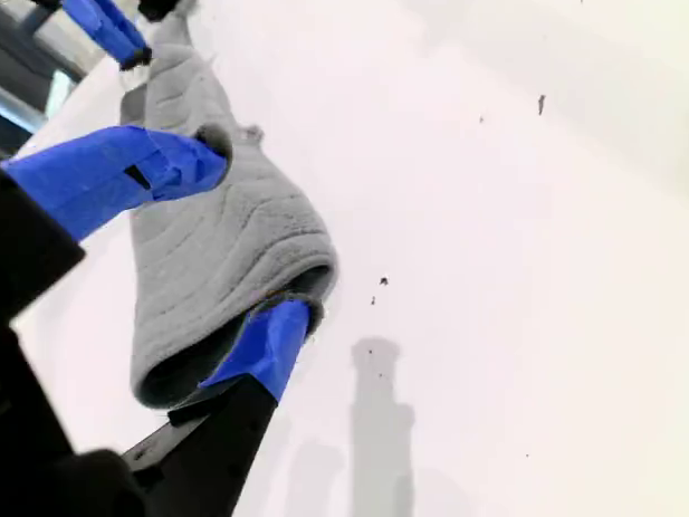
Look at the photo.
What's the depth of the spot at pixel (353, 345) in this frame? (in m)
It's about 0.193m away.
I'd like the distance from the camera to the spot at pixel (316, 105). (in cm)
27.8cm.
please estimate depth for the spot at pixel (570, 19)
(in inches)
About 7.4in.
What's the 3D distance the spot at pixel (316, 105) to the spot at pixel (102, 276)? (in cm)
Just about 18.5cm.
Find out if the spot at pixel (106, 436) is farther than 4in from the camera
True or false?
true
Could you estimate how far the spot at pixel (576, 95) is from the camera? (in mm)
That's 175mm.
